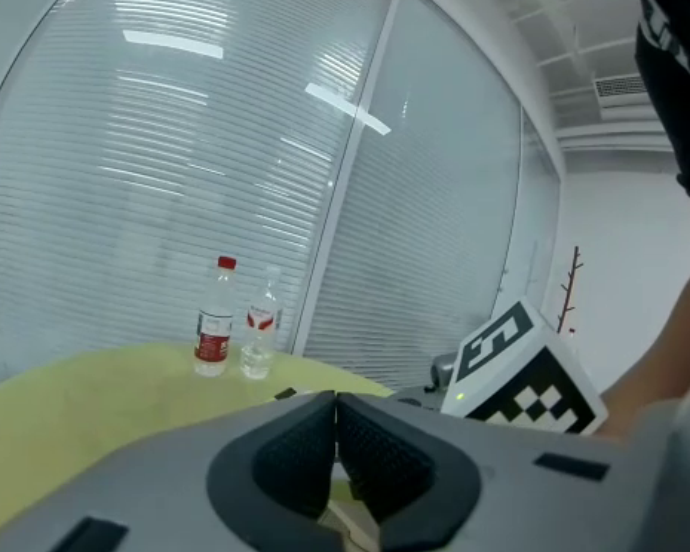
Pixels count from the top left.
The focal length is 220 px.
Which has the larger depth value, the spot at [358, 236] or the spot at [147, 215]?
the spot at [358, 236]
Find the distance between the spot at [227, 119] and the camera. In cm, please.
about 46.1cm
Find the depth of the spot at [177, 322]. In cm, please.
about 48.5cm
